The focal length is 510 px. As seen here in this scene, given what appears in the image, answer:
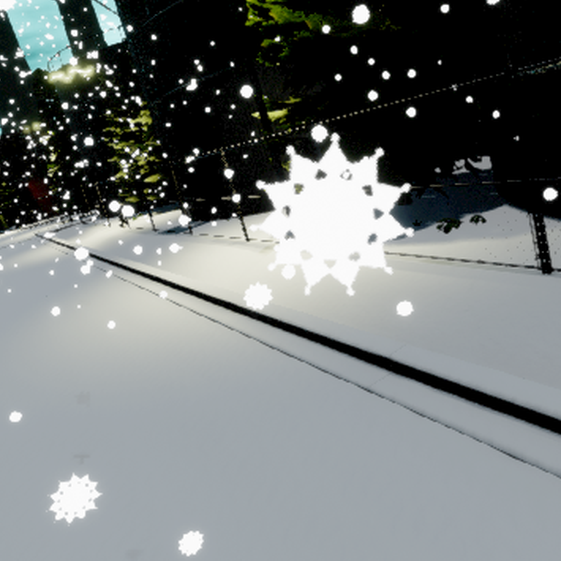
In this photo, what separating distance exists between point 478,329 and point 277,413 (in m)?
2.92

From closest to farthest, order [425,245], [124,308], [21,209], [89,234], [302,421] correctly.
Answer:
[302,421] → [425,245] → [124,308] → [89,234] → [21,209]

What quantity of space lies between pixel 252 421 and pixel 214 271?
890 cm

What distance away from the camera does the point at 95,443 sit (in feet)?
22.7

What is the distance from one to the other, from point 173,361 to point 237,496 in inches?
161

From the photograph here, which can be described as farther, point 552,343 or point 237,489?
point 552,343

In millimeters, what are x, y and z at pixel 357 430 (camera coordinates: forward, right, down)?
(5535, 837, 1571)

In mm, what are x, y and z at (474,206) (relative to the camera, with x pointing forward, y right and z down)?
(12782, 5041, -1952)

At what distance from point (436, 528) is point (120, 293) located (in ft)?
40.7

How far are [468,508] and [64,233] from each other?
143 ft

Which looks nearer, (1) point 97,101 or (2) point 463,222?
(2) point 463,222

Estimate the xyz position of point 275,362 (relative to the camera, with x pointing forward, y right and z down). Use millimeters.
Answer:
(7658, -54, 1185)

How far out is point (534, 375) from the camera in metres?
5.84

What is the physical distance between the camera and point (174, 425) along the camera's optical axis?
22.1ft

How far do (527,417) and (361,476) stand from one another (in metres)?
1.62

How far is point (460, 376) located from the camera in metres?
5.36

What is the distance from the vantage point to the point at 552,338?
608cm

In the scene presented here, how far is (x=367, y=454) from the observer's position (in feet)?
16.8

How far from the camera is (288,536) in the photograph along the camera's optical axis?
14.6ft

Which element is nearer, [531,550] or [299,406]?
[531,550]

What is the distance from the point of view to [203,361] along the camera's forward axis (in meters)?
8.49

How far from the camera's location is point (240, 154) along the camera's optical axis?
69.1ft

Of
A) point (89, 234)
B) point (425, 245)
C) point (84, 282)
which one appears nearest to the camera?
point (425, 245)
